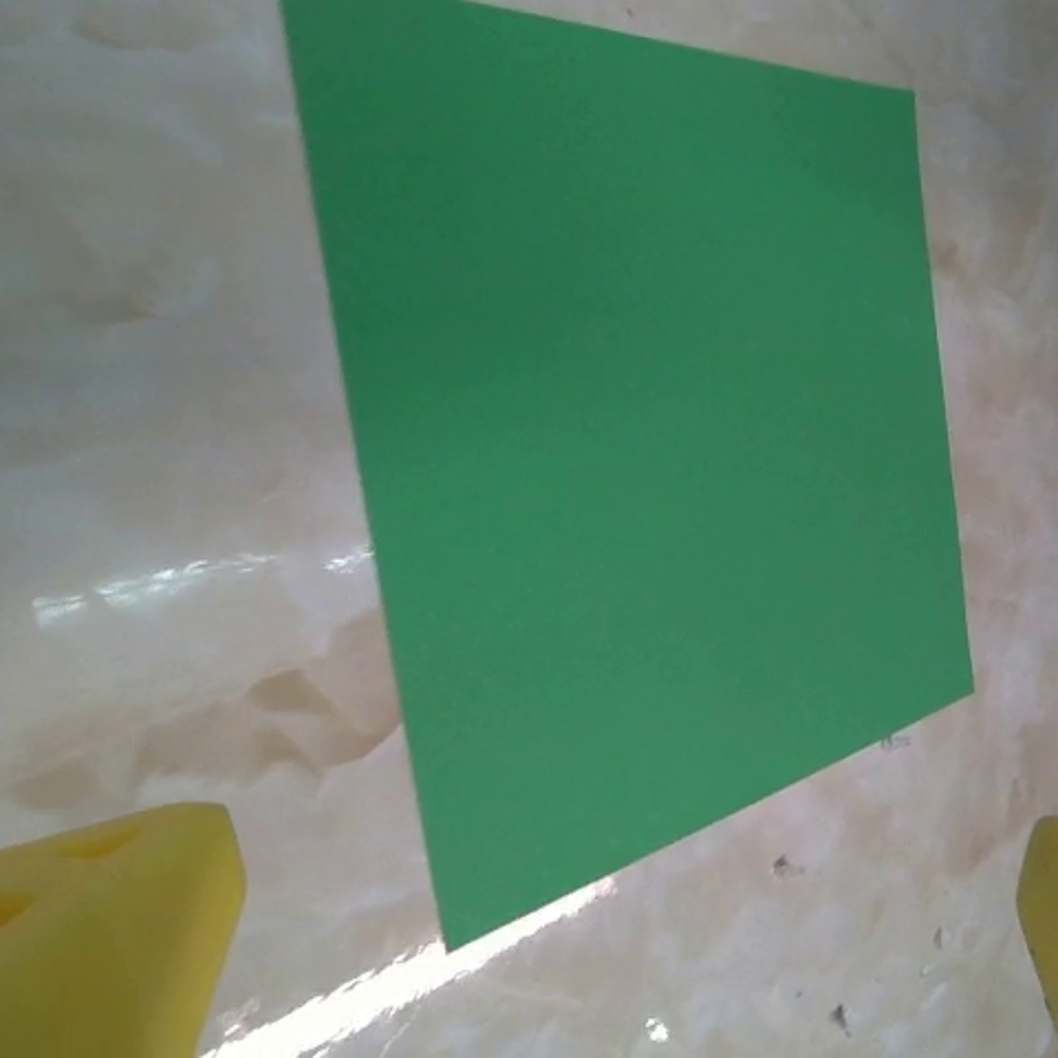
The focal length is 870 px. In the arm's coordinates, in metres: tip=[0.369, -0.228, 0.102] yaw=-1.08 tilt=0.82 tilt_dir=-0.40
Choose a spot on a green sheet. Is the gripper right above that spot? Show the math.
Green sheet: pixel (627, 263)
Where the gripper would land: (334, 726)
Error right in the image ≈ 0.064 m
Error up in the image ≈ 0.099 m
Image right, in the arm's axes = (cos(yaw), sin(yaw)) = (cos(-1.08), sin(-1.08)) = (0.471, -0.882)
Image up, in the arm's axes = (-sin(yaw), cos(yaw)) = (0.882, 0.471)
Move = error right × image right + error up × image up = 0.064 × (0.471, -0.882) + 0.099 × (0.882, 0.471) = (0.117, -0.010) m
Target = tip + move = (0.369, -0.228) + (0.117, -0.010) = (0.486, -0.238) m
Distance to move = √(0.117² + (-0.010)²) = 0.117 m
Lined up (within 0.02 m)? 0.117 ≥ 0.02, so no
